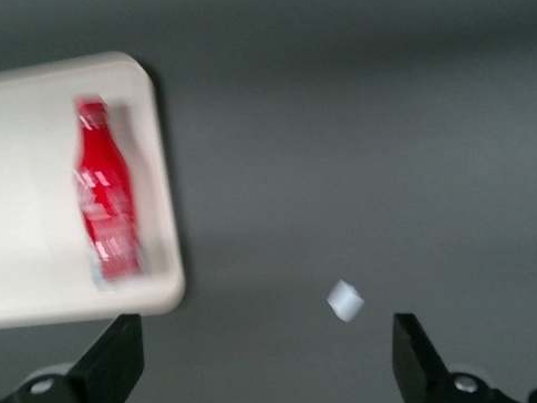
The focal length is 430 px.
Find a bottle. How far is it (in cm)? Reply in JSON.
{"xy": [105, 202], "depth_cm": 42.4}
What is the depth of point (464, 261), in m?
0.43
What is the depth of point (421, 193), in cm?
42.7
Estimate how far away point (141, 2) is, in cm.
43.9
